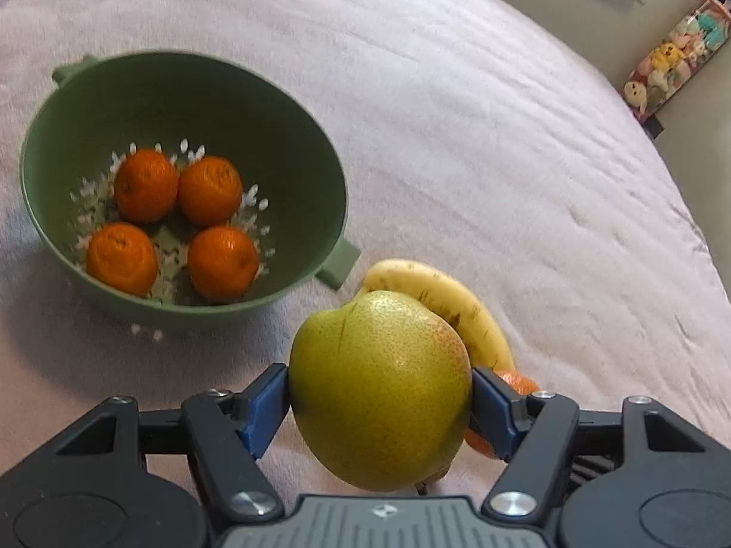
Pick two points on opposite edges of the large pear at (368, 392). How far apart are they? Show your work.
Actual size ≈ 5.6 cm
Edge pixels: (291, 403), (471, 379)
Size in pixels = √((471 − 291)² + (403 − 379)²) = 182 px
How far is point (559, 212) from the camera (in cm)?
56.5
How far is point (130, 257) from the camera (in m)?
0.220
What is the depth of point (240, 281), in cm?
25.8
